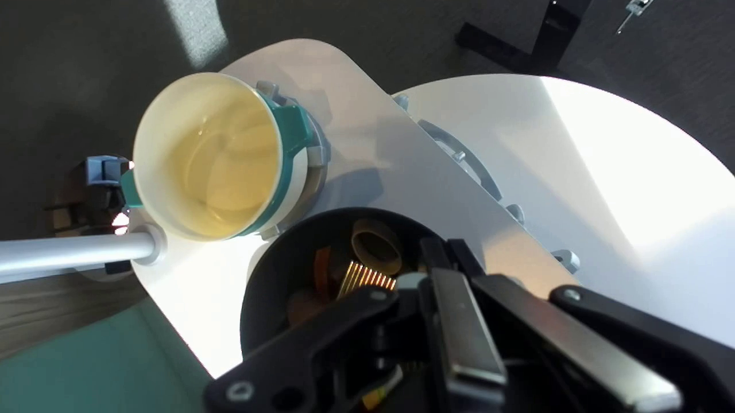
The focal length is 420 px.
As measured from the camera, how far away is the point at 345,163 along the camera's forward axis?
0.365 m

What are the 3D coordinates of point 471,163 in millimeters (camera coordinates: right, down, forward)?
(107, -48, 444)

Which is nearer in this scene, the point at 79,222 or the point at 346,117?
the point at 346,117

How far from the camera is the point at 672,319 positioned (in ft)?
2.288

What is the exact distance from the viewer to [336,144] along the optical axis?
1.205 ft

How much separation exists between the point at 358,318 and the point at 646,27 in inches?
66.66

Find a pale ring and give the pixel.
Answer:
[376,246]

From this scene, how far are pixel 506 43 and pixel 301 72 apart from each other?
1279 millimetres

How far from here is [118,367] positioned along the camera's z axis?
123.7cm

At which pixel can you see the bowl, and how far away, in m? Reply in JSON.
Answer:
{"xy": [255, 320], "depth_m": 0.298}

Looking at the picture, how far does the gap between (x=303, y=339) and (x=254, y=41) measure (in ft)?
6.054

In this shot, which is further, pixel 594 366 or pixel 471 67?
pixel 471 67

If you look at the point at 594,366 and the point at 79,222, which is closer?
the point at 594,366

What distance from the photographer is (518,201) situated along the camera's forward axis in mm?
761

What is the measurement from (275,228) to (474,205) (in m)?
0.166

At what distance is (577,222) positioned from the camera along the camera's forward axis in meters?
0.736

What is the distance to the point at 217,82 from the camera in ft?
1.025

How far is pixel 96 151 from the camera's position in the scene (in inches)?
75.28

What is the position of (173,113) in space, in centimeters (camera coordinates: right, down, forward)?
(-15.4, -7.5, 33.1)
